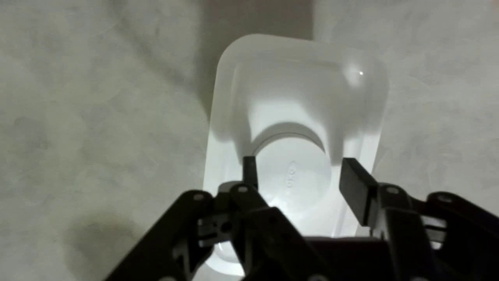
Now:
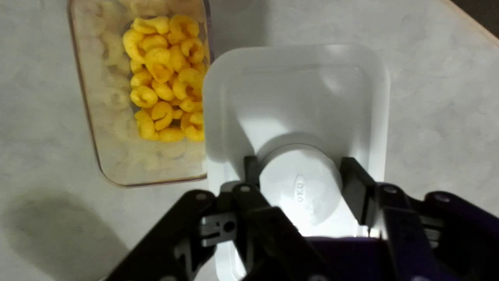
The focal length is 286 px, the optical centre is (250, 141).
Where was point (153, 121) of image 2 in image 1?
hidden
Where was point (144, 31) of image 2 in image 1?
hidden
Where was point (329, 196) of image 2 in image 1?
moved
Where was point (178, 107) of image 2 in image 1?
hidden
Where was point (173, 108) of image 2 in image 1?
hidden
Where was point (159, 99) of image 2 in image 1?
hidden
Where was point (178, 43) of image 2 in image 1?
hidden
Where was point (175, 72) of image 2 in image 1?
hidden
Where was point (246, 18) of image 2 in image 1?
hidden
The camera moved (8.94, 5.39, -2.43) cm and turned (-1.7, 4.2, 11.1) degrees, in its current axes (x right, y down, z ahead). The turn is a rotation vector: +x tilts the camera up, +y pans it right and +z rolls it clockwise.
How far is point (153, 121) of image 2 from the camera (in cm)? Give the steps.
In image 1: hidden, so can't triangulate
Depth by eye ≈ 35.3 cm
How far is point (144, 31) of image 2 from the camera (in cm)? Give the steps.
In image 1: hidden, so can't triangulate
Depth by eye ≈ 33.7 cm
